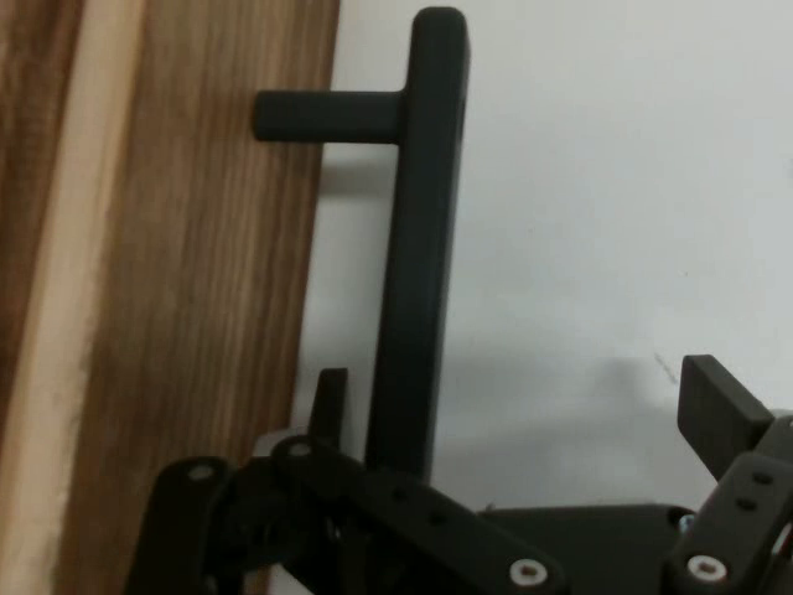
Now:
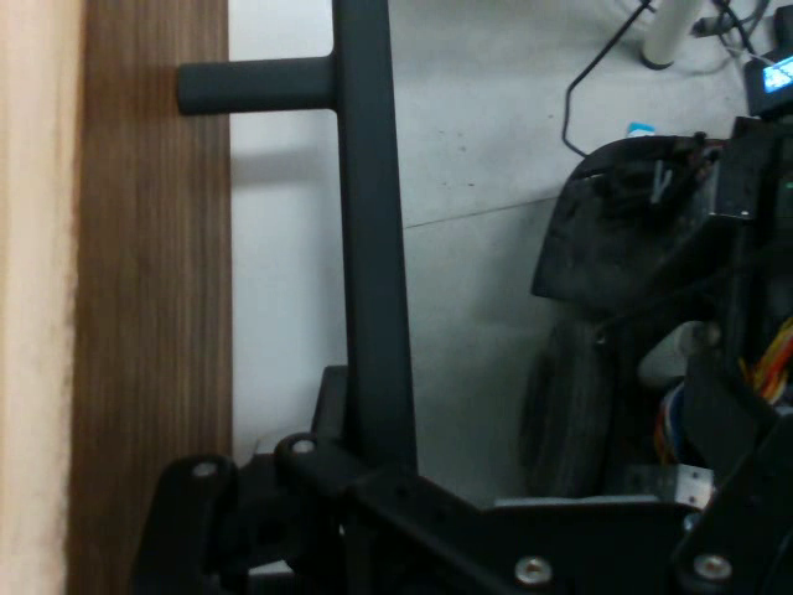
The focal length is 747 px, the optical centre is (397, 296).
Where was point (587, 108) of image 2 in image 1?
out of view
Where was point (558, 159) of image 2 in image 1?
out of view
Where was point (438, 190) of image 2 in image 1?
out of view
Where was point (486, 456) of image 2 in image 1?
out of view
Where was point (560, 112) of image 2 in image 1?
out of view
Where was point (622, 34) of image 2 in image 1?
out of view
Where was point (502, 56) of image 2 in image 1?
out of view
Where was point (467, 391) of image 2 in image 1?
out of view
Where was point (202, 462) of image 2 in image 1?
on the gripper
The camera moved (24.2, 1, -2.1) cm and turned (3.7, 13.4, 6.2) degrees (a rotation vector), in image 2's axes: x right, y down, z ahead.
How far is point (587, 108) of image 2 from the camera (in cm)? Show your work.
In image 1: out of view, so can't triangulate
Depth ≈ 89.7 cm
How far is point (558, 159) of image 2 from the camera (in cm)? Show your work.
In image 1: out of view, so can't triangulate
Depth ≈ 87.3 cm
